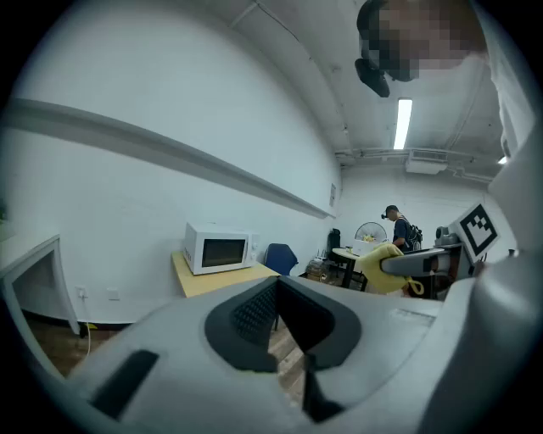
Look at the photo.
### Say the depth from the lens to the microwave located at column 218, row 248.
around 2.3 ft

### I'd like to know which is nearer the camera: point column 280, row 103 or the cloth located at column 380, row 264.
the cloth located at column 380, row 264

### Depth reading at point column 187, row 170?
around 2.8 ft

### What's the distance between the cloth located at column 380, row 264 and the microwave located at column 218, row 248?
around 2.4 ft

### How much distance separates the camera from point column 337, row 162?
around 10.1 ft

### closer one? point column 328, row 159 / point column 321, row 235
point column 328, row 159

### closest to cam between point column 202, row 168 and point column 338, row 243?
point column 202, row 168

